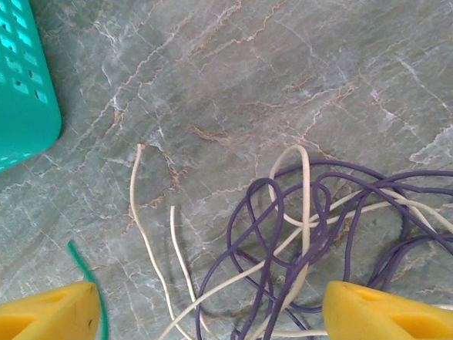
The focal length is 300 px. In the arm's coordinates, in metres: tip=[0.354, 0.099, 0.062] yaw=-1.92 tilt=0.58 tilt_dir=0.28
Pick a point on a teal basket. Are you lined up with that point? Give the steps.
Teal basket: at (10, 116)
Going straight down, the gripper lands at: (247, 260)
Gap right in the picture ≈ -0.091 m
Gap up in the picture ≈ 0.064 m
Picture right, in the arm's axes = (cos(yaw), sin(yaw)) = (cos(-1.92), sin(-1.92)) = (-0.342, -0.940)
Picture up, in the arm's axes = (-sin(yaw), cos(yaw)) = (0.940, -0.342)
Move = gap right · picture right + gap up · picture up = -0.091 · (-0.342, -0.940) + 0.064 · (0.940, -0.342) = (0.091, 0.064) m
New position = tip + move = (0.354, 0.099) + (0.091, 0.064) = (0.445, 0.163) m
Distance to move = √(0.091² + 0.064²) = 0.111 m
Lined up (within 0.02 m)? 0.111 ≥ 0.02, so no
